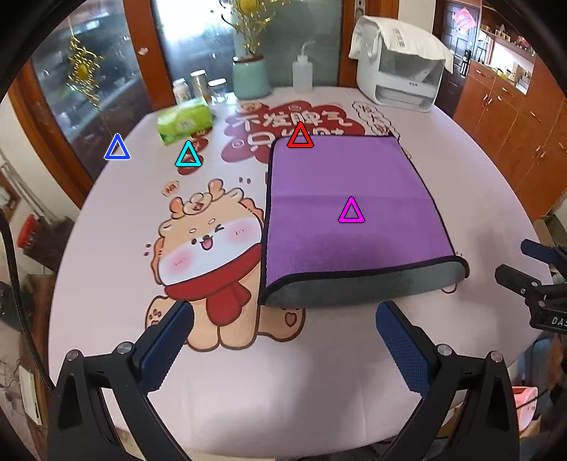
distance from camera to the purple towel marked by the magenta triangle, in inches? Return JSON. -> {"value_in": 12}
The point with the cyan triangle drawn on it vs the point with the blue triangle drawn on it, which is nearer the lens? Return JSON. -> {"value": "point with the cyan triangle drawn on it"}
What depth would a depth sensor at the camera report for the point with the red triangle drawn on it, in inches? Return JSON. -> {"value_in": 17}
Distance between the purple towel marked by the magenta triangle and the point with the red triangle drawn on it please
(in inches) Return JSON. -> {"value_in": 9}
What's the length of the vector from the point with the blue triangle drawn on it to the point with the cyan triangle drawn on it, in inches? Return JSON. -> {"value_in": 28}
